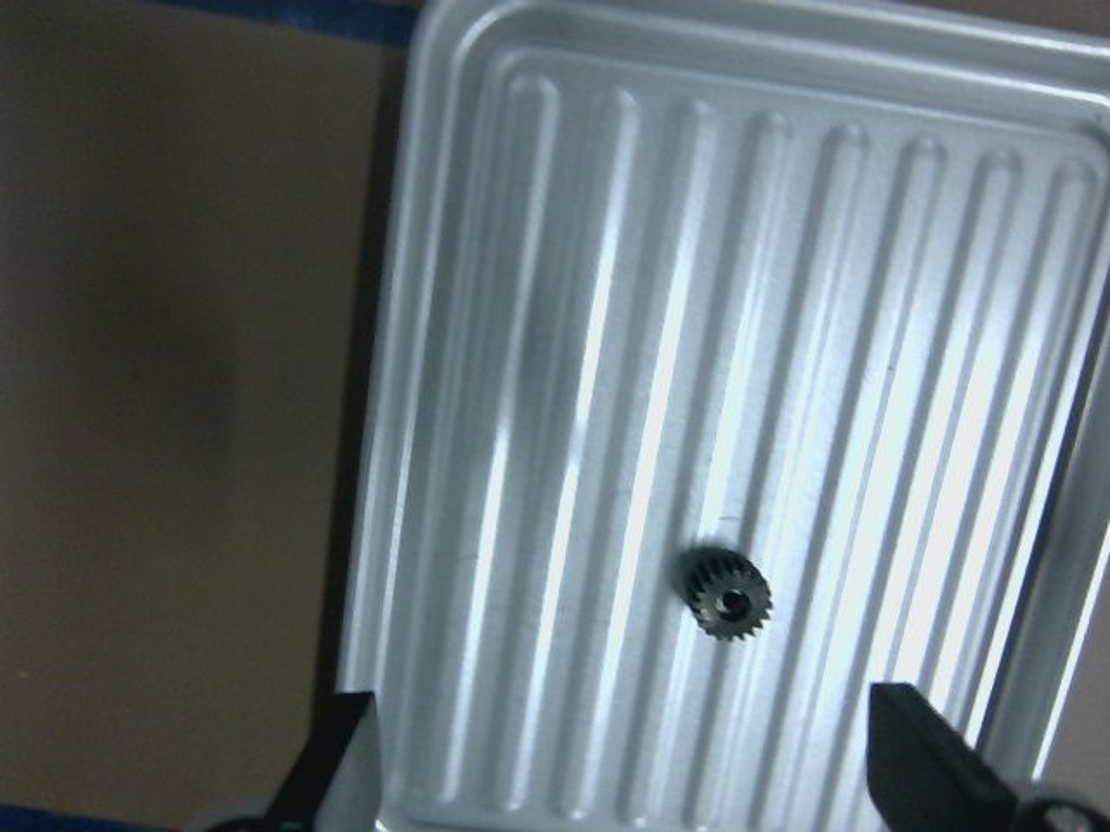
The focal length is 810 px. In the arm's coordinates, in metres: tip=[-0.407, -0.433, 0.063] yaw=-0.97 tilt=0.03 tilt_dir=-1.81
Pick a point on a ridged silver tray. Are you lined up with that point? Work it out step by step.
Ridged silver tray: at (750, 269)
Spot straight below the gripper: (595, 586)
Offset right in the picture ≈ 0.042 m
Offset up in the picture ≈ 0.088 m
Picture right, in the arm's axes = (cos(yaw), sin(yaw)) = (cos(-0.97), sin(-0.97)) = (0.565, -0.825)
Picture up, in the arm's axes = (-sin(yaw), cos(yaw)) = (0.825, 0.565)
Move = offset right × picture right + offset up × picture up = 0.042 × (0.565, -0.825) + 0.088 × (0.825, 0.565) = (0.096, 0.015) m
New position = tip + move = (-0.407, -0.433) + (0.096, 0.015) = (-0.311, -0.418) m
Length of the move = √(0.096² + 0.015²) = 0.097 m
Lined up (within 0.02 m)? 0.097 ≥ 0.02, so no
